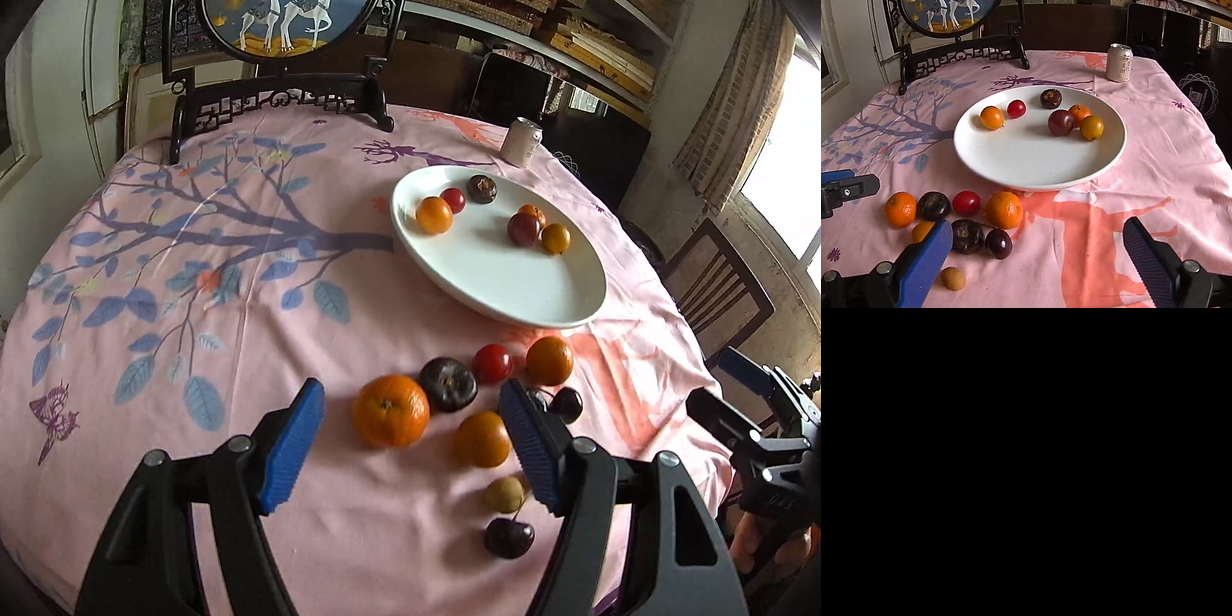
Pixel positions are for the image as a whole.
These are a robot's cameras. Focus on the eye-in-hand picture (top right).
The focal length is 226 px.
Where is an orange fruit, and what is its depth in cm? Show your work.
Location: (992, 117)
Opposite edges: (987, 106), (996, 130)
Span in pixels = sqrt((996 - 987)^2 + (130 - 106)^2) = 26 px
Physical span ≈ 4.1 cm
Distance = focal length * physical span / span in pixels = 226 * 4.1 / 26 = 35.6 cm
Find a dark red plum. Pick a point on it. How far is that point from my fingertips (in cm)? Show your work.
Where the fingertips would meet: pixel (1041, 221), depth ≈ 12.9 cm
Dark red plum: pixel (1061, 123), depth ≈ 32.9 cm
Ahead = object depth - fingertip depth = 32.9 - 12.9 = 20.0 cm
Right of the fingertips ≈ 3.2 cm
Down from the fingertips ≈ -8.8 cm
Total distance = sqrt(ahead^2 + right^2 + down^2) = sqrt(20.0^2 + 3.2^2 + (-8.8)^2) = 22.1 cm
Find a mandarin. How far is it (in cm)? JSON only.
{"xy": [901, 209], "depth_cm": 22.4}
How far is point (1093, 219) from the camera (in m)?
0.242
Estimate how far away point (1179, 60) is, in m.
0.984
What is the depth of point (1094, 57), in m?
0.679
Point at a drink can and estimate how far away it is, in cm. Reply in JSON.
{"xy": [1120, 62], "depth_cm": 48.7}
